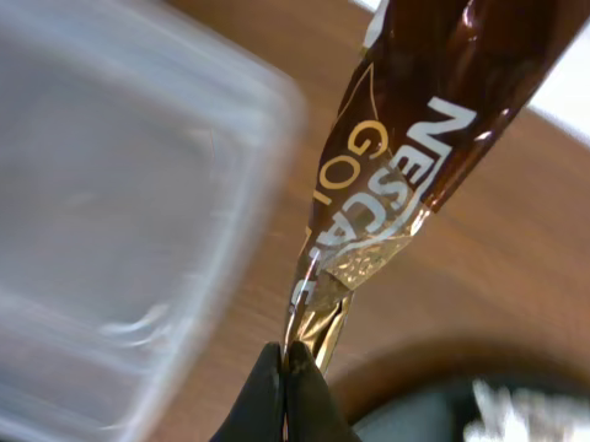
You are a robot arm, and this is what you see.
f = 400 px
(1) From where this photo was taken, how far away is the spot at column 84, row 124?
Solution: 26.7 cm
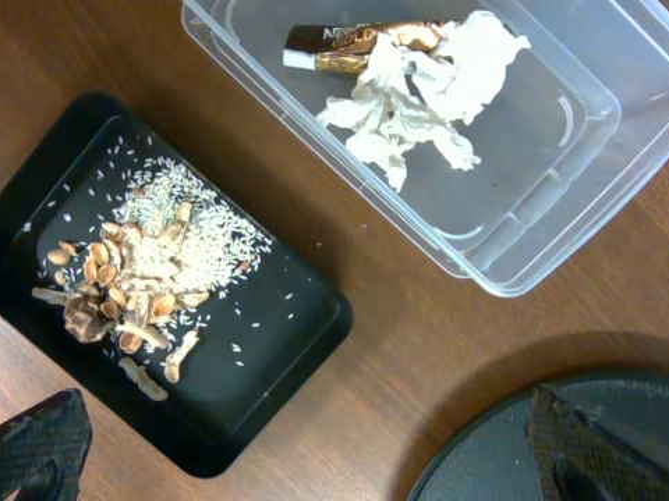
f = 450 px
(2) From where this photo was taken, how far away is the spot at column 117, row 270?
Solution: 36.4 cm
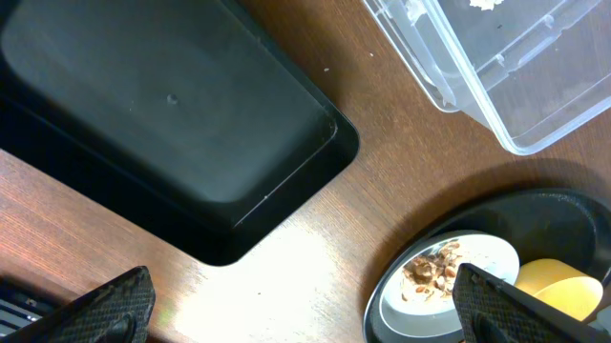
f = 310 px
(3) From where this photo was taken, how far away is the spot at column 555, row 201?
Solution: 37.4 cm
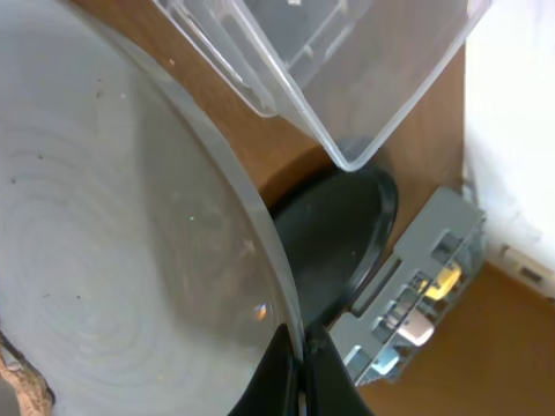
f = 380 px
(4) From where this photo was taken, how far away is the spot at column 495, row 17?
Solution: 43.9 cm
